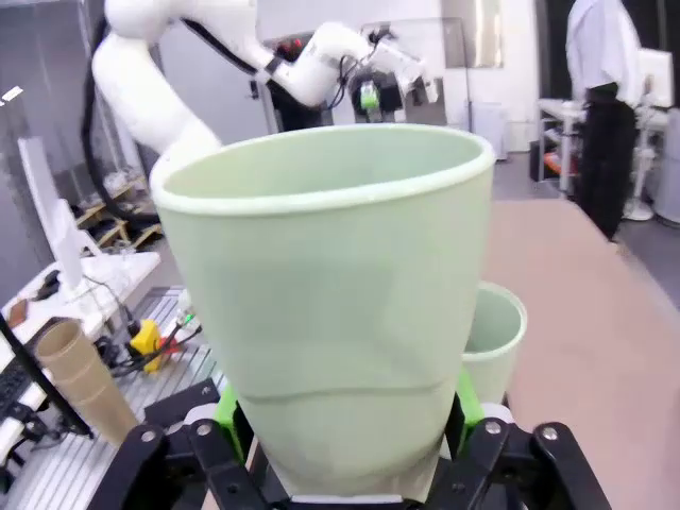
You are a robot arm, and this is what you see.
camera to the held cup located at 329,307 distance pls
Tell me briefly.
6.8 centimeters or so.
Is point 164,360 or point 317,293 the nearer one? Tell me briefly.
That's point 317,293.
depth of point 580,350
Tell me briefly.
The depth is 42.5 centimeters.
